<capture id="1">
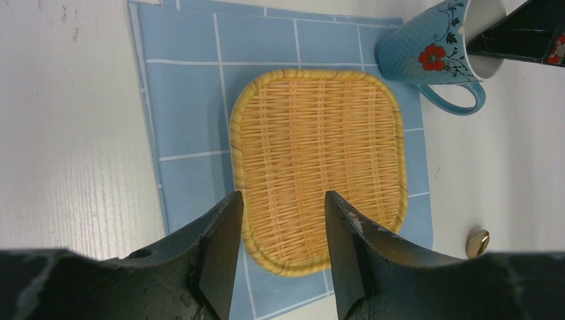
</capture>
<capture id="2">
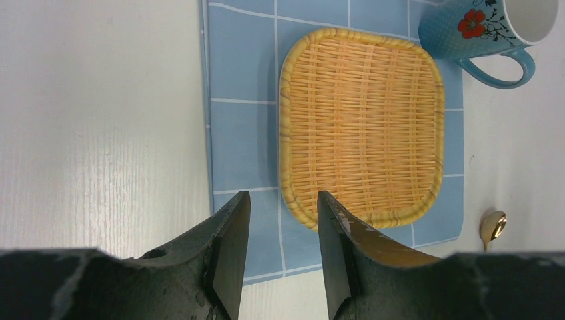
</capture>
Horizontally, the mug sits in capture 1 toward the right.
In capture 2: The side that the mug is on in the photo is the right.
